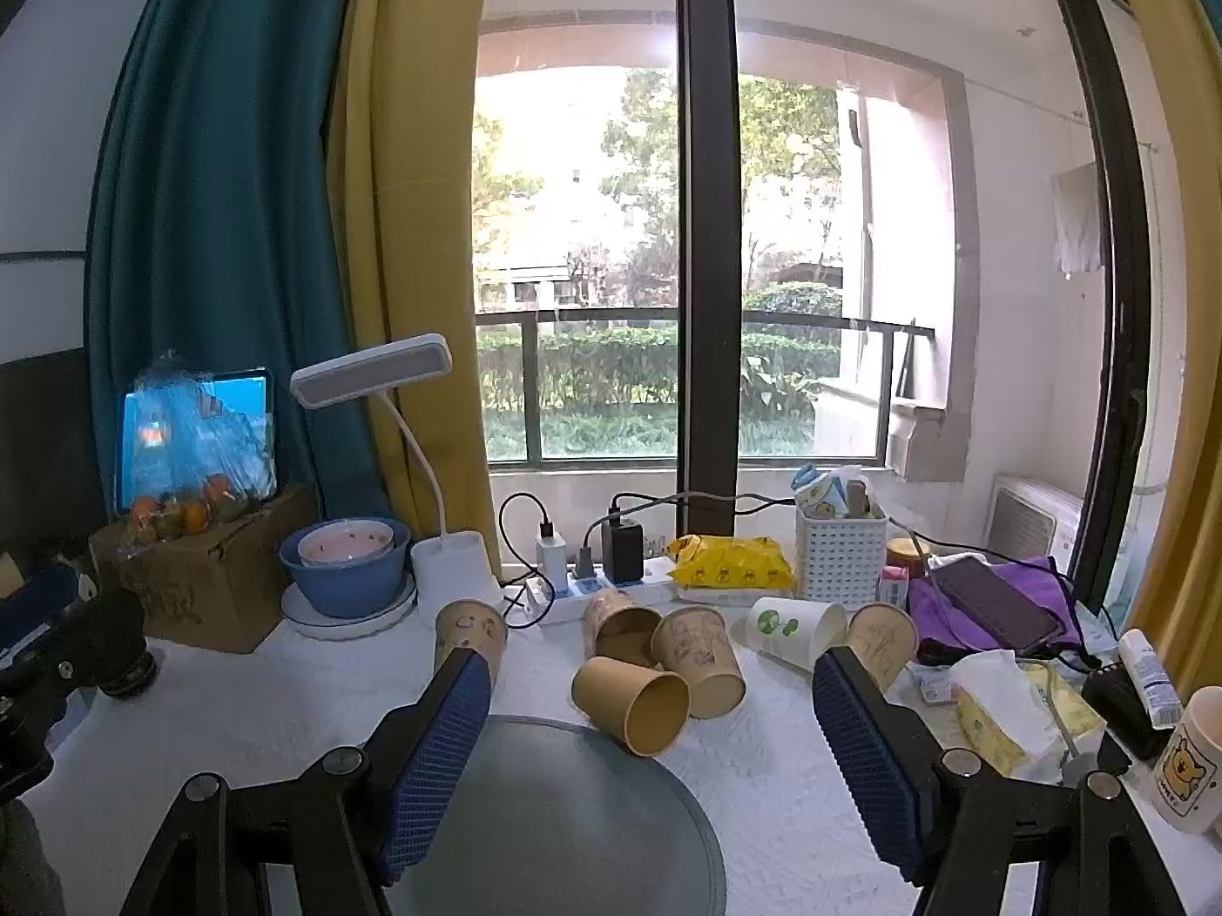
Q1. Please estimate the real-world length of the plain paper cup located at (637, 703), taking its longest visible dimension. In mm, please.
A1. 93mm

Q2. Need the farther of the white cup located at (786, 629) and the plain paper cup located at (637, 703) from the camera.
A2. the white cup

Q3. how far away is the desk lamp located at (452, 562) from the camera in this shot
In mm, please.
A3. 592mm

